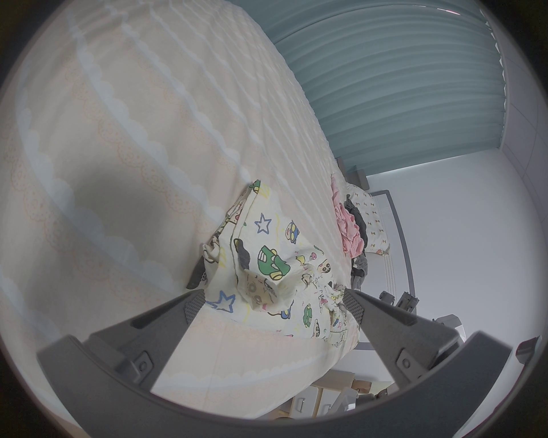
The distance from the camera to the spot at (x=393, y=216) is 119.7 centimeters.
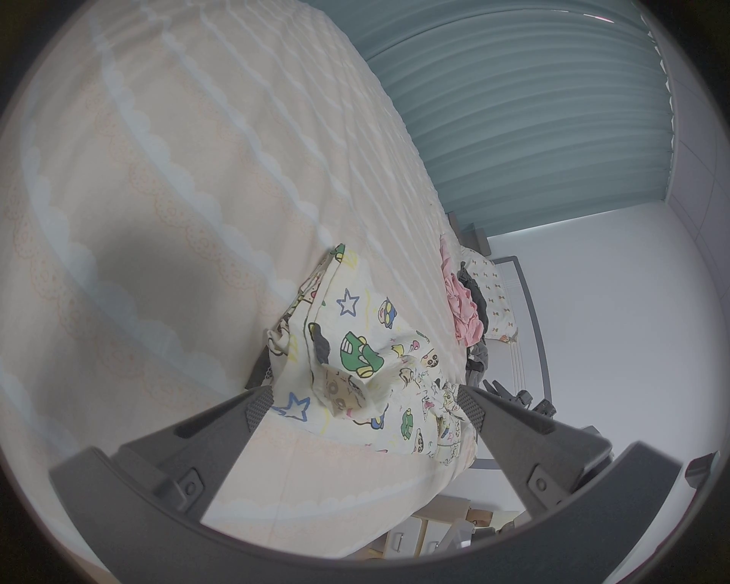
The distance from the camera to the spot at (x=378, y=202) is 32.1 centimeters.
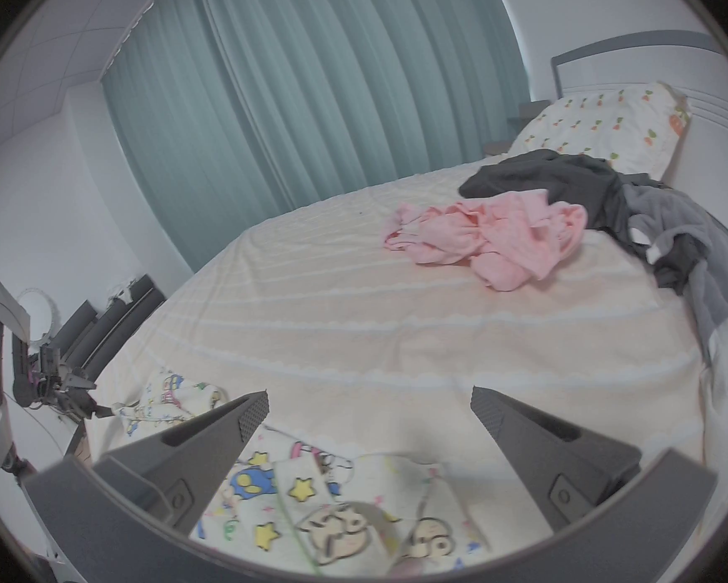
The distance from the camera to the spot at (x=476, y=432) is 14.5 centimeters.
